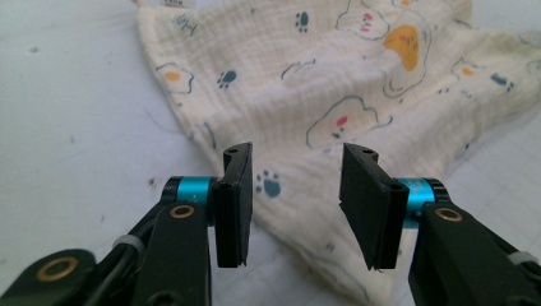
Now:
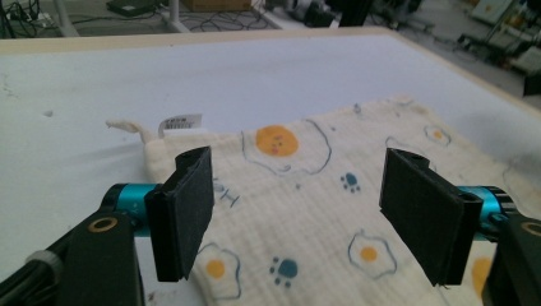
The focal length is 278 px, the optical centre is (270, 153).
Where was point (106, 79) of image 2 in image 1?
[84, 14]
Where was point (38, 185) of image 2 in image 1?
[38, 109]
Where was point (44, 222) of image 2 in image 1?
[49, 137]
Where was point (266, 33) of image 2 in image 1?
out of view
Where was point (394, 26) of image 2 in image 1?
out of view
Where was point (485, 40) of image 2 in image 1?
out of view
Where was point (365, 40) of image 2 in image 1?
out of view
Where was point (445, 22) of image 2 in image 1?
out of view
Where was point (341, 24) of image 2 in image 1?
out of view
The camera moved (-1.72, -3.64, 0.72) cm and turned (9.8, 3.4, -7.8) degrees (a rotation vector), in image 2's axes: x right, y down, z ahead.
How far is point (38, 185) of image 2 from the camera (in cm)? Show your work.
Same point in image 1: (38, 109)
Lens distortion: small
Without the rotation = (38, 109) rotated by (-9.8, -3.4, 7.8) degrees = (20, 123)
Shift in y = 123 - 185 = -62 px
Pixels from centre = 123 - 153 = -30 px
Depth = (focal length * move down - pixels from centre * move ahead) / shift = (278 * (-3.64) - (-30) * 0.72) / (-62) = (-1011.92 - (-21.6)) / (-62) = -990.32 / (-62) = 16.0 cm
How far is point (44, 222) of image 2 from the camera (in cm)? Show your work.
Same point in image 1: (49, 137)
Lens distortion: small
Without the rotation = (49, 137) rotated by (-9.8, -3.4, 7.8) degrees = (23, 152)
Shift in y = 152 - 222 = -70 px
Pixels from centre = 152 - 153 = -1 px
Depth = (focal length * move down - pixels from centre * move ahead) / shift = (278 * (-3.64) - (-1) * 0.72) / (-70) = (-1011.92 - (-0.72)) / (-70) = -1011.2 / (-70) = 14.4 cm
